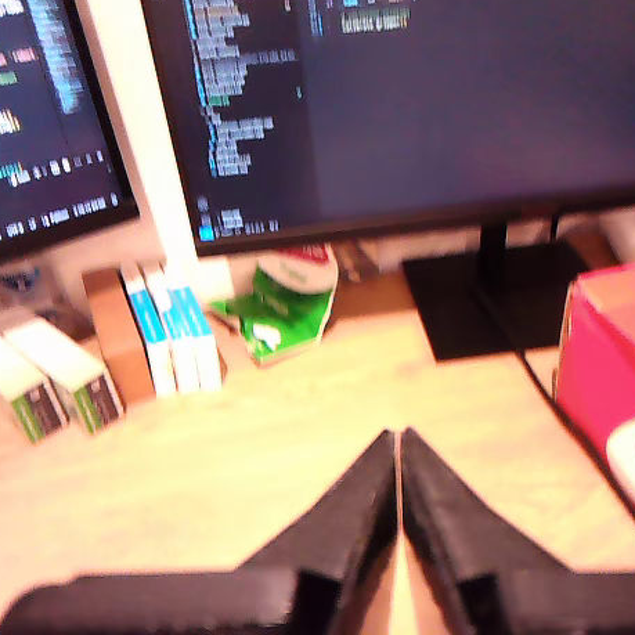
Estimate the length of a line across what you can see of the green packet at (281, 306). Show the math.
Real span ≈ 10.9 cm
Edges: (245, 339), (335, 259)
Span in pixels = √((335 - 245)² + (339 - 259)²) = 120 px
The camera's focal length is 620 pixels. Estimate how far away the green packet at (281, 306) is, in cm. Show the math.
Distance = focal length · real span / span in pixels = 620 · 10.9 / 120 = 56.3 cm
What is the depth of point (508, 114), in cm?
46.8
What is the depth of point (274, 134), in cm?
45.3
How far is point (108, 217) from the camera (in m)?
0.513
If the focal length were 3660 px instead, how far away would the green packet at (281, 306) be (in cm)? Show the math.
Distance = focal length · real span / span in pixels = 3660 · 10.9 / 120 = 332.4 cm
